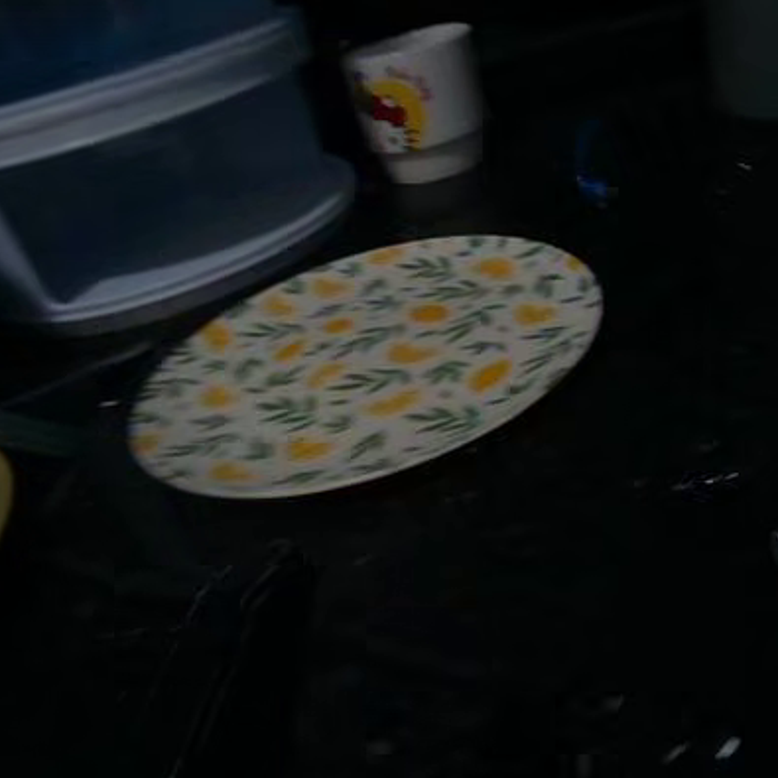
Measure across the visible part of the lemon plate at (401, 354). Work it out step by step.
True span ≈ 19.9 cm
Edge pixels: (130, 445), (599, 289)
Span in pixels = √((599 − 130)² + (445 − 289)²) = 494 px
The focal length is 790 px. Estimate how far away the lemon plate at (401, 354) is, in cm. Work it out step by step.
Distance = focal length × true span / span in pixels = 790 × 19.9 / 494 = 31.8 cm
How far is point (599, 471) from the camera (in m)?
0.246
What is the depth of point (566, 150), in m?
0.518
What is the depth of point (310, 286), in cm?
40.9
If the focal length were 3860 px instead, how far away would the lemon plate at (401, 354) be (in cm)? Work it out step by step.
Distance = focal length × true span / span in pixels = 3860 × 19.9 / 494 = 155.5 cm
